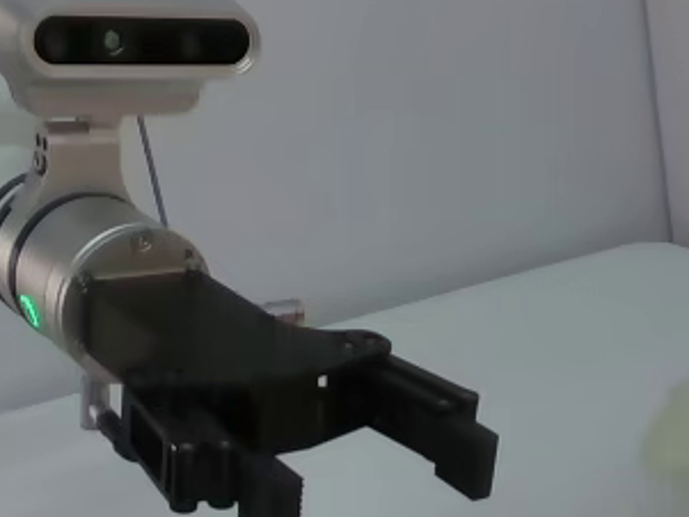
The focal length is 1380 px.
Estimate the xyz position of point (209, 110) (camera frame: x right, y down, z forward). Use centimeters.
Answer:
(-8.5, -9.2, 87.3)

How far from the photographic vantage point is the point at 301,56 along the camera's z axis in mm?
884

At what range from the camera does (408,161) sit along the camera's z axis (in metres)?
0.920

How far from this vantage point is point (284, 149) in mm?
892

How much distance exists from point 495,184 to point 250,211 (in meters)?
0.171

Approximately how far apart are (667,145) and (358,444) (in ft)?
1.317

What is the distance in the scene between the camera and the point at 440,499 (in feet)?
2.018

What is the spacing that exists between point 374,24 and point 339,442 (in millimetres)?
313

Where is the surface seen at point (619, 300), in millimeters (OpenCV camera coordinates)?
(167, 26, 845)

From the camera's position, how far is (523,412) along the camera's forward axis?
697 millimetres

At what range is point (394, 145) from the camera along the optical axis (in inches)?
36.03

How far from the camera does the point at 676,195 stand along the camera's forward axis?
3.246 feet

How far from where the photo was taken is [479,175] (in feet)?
3.075

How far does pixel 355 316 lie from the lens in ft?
3.042

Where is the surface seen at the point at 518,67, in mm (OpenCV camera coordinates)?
(115, -127, 932)

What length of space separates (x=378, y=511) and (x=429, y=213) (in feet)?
1.144

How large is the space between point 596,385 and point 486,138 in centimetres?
26.3

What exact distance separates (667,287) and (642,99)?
168 millimetres
